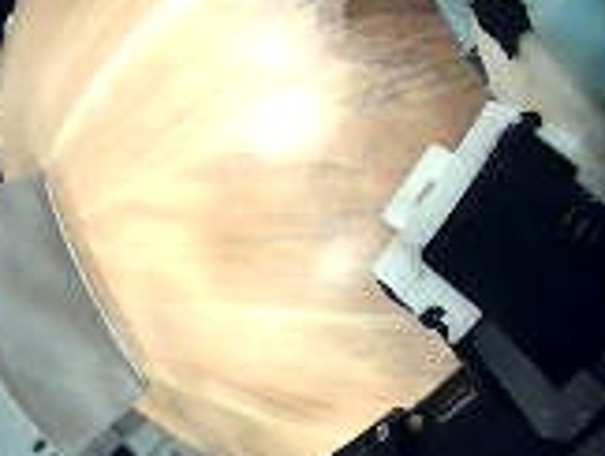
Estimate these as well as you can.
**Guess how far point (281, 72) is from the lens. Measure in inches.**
About 3.7 in.

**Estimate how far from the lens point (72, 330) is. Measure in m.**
About 0.256 m from the camera.

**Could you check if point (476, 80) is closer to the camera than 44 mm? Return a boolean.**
false

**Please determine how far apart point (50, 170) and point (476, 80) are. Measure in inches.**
The distance is about 14.9 in.

